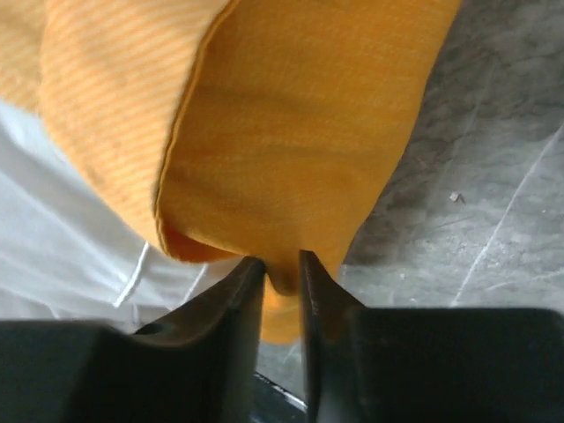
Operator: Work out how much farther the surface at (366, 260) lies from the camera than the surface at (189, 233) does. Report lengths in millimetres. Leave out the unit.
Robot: 148
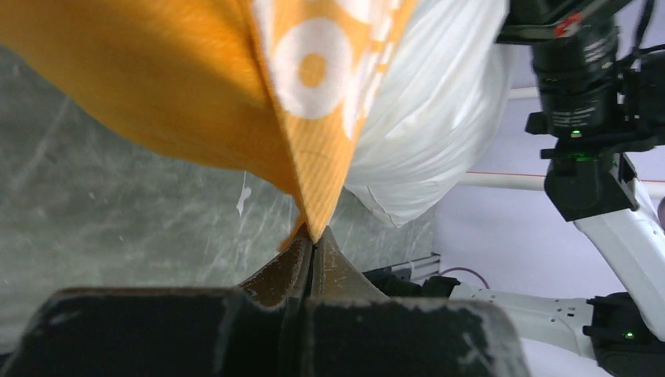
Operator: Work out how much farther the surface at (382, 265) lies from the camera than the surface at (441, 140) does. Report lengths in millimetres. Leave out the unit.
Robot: 353
